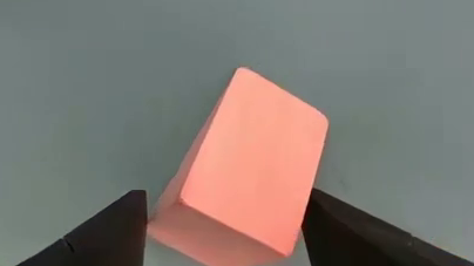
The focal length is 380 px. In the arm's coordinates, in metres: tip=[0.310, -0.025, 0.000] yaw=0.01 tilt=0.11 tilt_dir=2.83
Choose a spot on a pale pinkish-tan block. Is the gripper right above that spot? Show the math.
Pale pinkish-tan block: at (248, 165)
Going straight down, the gripper lands at: (233, 210)
Gap right in the image ≈ 0.002 m
Gap up in the image ≈ 0.021 m
Image right, in the arm's axes = (cos(yaw), sin(yaw)) = (cos(0.01), sin(0.01)) = (1.000, 0.010)
Image up, in the arm's axes = (-sin(yaw), cos(yaw)) = (-0.010, 1.000)
Move = gap right × image right + gap up × image up = 0.002 × (1.000, 0.010) + 0.021 × (-0.010, 1.000) = (0.002, 0.021) m
New position = tip + move = (0.310, -0.025) + (0.002, 0.021) = (0.312, -0.004) m
Length of the move = √(0.002² + 0.021²) = 0.021 m
Lined up (within 0.02 m)? 0.021 ≥ 0.02, so no
